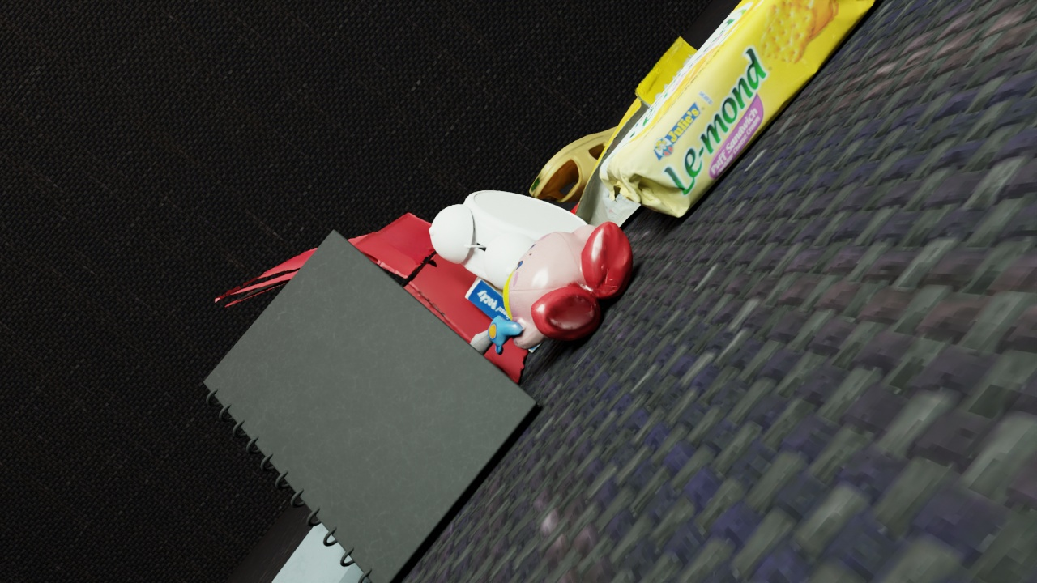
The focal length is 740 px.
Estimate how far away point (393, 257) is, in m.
0.657
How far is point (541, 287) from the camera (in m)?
0.529
